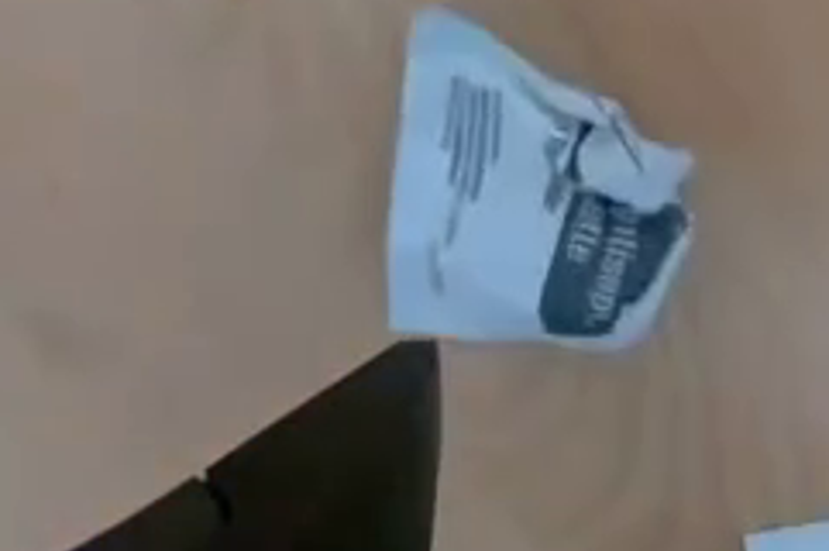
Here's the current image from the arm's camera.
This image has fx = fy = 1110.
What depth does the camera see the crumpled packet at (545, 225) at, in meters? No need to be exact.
0.16 meters
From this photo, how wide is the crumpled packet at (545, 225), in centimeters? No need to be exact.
4 centimeters
